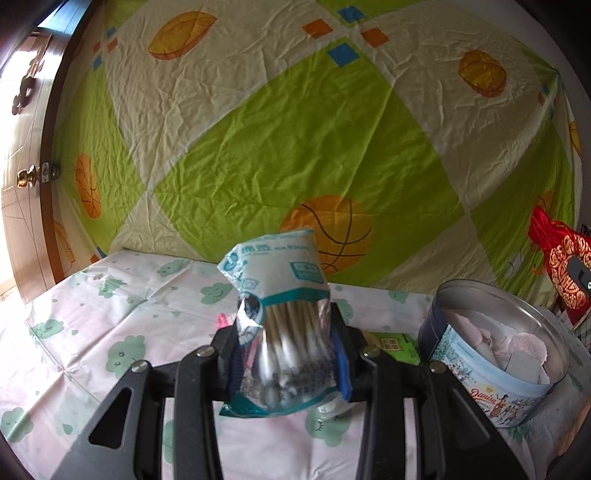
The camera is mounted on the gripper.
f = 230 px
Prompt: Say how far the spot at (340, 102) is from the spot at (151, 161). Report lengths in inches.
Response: Around 12.7 inches.

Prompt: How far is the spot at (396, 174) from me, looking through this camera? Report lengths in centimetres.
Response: Somewhere near 28.6 centimetres.

